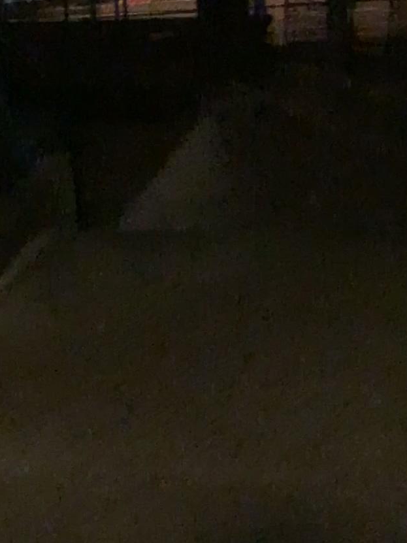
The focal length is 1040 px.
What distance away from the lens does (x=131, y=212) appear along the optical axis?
492 cm

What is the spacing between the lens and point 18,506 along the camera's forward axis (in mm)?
2610

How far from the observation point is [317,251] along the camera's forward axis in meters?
4.33

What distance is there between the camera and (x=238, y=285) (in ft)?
13.1

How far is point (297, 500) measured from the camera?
259 centimetres

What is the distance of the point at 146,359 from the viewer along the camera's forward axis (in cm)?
339

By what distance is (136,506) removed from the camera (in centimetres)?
259

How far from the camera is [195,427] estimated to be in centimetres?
296

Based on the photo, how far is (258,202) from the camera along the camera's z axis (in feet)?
16.5
